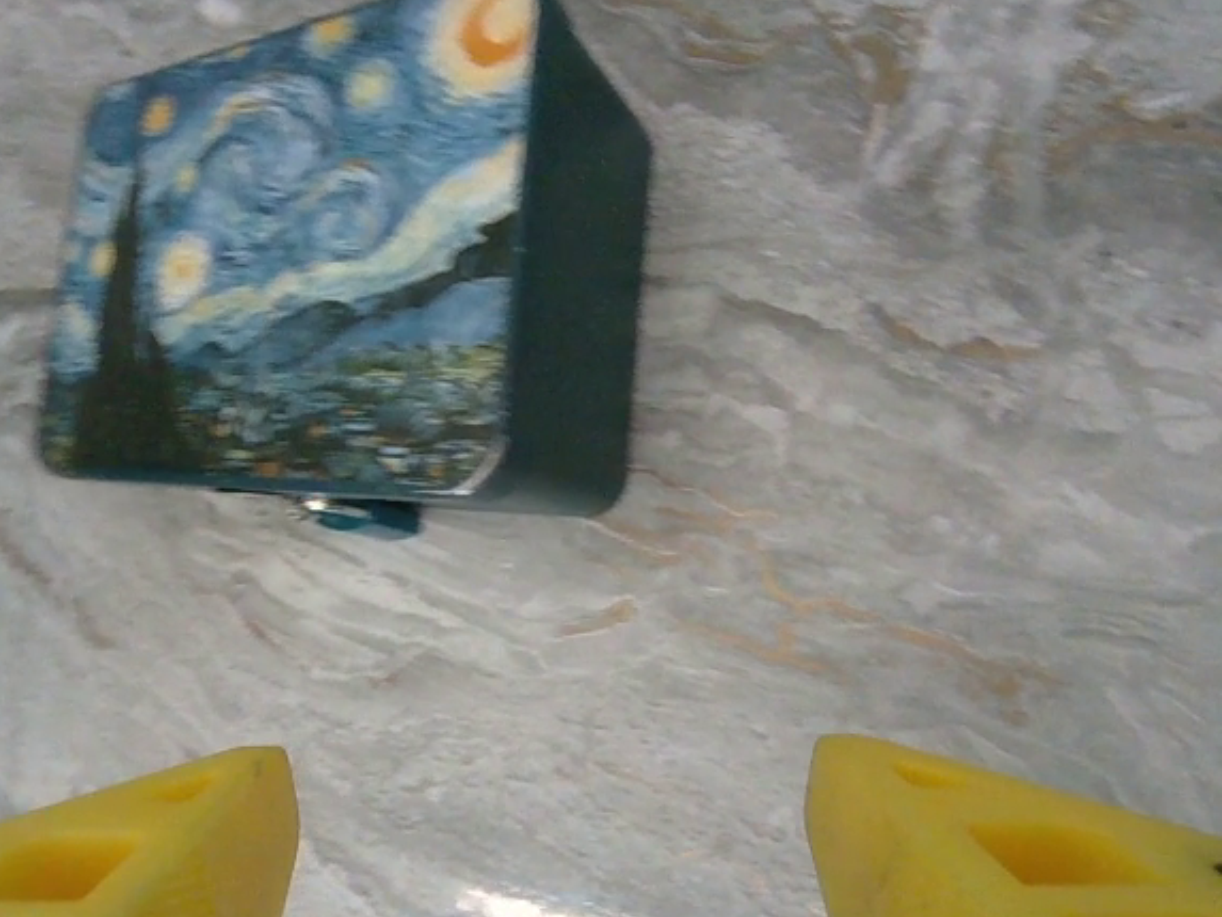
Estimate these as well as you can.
If the image were flipped top to bottom before planning, on which side, right or left, would the padlock appear?
=> left
If the box at (297,274) were pushed directly toward the centre of the photo, which way would it move in the image, left or right?
=> right
If this photo were printed on thin paper and viewed from the back against a light, which side would the padlock be on, right or left?
=> right
